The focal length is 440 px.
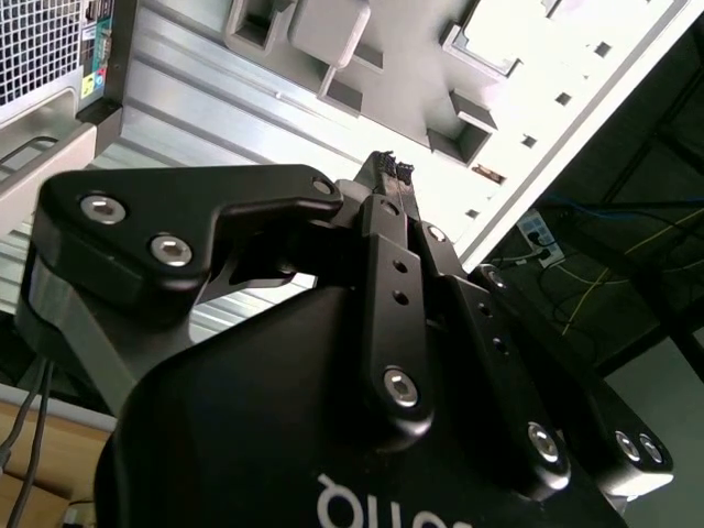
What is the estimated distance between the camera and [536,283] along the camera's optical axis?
4.947 feet

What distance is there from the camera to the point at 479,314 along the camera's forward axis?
10.0 cm

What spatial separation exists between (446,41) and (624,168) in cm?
116.6

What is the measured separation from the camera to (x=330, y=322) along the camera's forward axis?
0.283 ft

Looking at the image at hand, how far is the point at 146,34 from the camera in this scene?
0.321 metres

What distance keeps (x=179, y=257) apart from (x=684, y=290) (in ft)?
6.049

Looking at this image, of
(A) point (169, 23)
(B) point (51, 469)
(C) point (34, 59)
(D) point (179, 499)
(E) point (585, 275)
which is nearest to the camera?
(D) point (179, 499)

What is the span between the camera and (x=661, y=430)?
1.493 metres

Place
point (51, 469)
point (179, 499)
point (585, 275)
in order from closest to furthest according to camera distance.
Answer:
1. point (179, 499)
2. point (51, 469)
3. point (585, 275)

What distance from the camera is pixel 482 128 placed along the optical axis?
0.308m

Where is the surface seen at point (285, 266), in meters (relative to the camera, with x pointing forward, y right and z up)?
(0.113, -0.017, -0.001)

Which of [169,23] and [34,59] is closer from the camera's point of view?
[34,59]

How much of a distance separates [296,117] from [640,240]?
1389 millimetres

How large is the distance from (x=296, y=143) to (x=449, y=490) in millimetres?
337

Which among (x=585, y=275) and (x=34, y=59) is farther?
(x=585, y=275)

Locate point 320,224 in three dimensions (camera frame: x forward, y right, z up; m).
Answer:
(0.116, -0.008, 0.010)

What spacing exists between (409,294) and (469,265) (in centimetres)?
36.4

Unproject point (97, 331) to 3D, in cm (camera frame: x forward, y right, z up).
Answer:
(7.1, -4.1, -1.1)

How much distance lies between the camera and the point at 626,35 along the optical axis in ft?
1.000

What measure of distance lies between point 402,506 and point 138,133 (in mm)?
389

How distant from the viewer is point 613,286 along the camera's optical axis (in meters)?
1.481

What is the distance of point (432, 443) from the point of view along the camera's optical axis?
0.243 ft

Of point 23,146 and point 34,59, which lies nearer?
point 34,59
